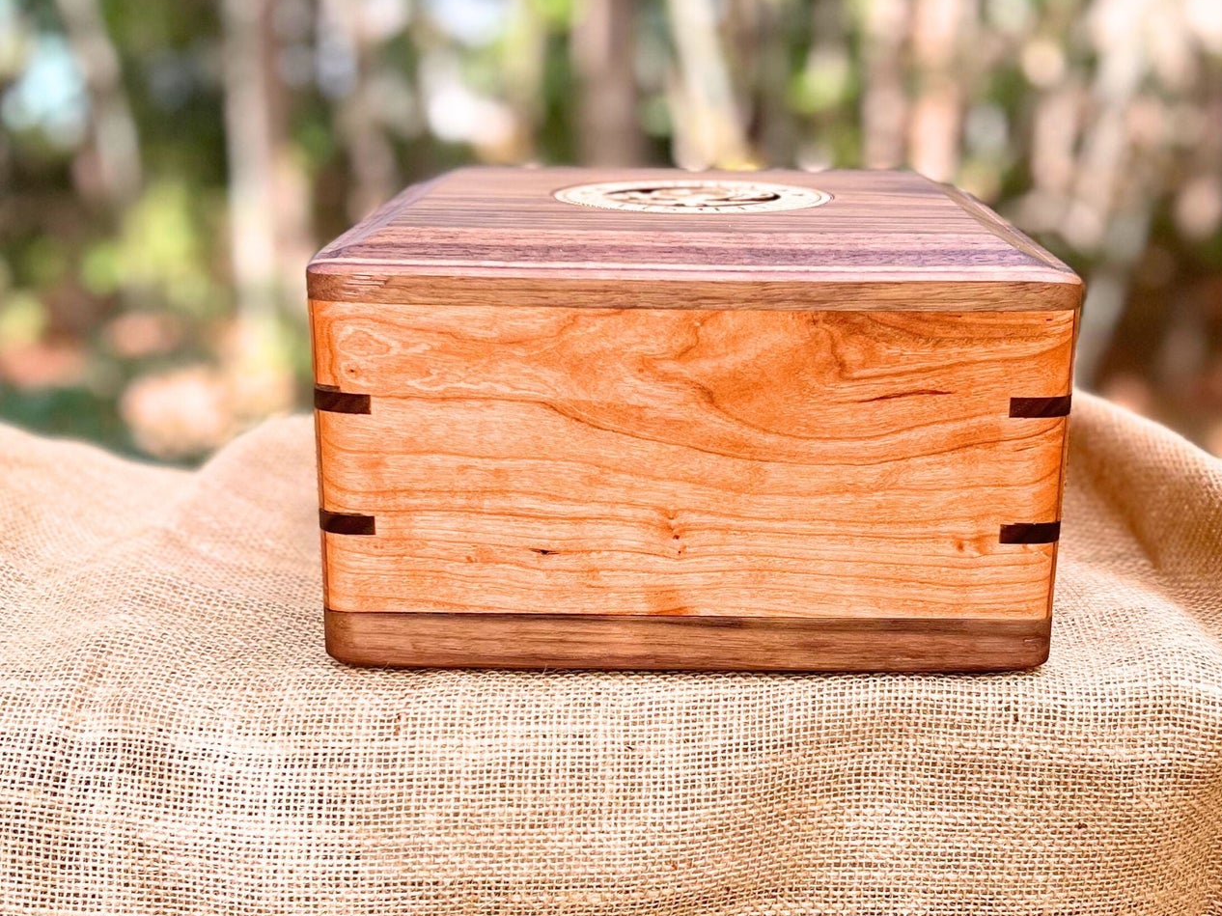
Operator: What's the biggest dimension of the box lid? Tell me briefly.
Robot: Roughly 206 mm.
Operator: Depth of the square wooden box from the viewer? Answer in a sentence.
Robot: The camera is 530 mm from the square wooden box.
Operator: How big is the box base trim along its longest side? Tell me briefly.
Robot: Somewhere around 198 mm.
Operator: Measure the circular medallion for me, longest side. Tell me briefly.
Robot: Approximately 89 mm.
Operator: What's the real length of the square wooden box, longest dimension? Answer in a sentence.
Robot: I'd put the square wooden box at 198 mm.
